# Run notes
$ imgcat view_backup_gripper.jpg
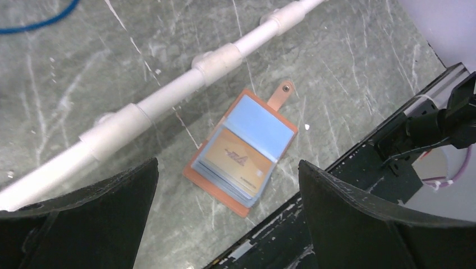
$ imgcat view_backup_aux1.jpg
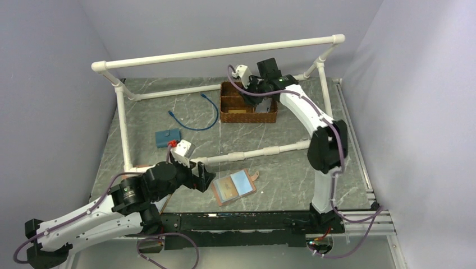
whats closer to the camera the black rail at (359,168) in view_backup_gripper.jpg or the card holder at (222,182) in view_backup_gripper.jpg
I'd say the card holder.
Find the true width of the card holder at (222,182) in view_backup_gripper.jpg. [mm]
I'd put it at 100 mm.
